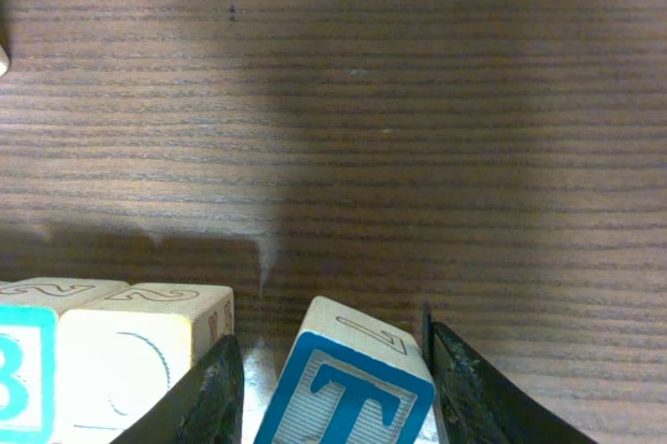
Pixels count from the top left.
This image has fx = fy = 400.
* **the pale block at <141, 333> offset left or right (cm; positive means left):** 3.7
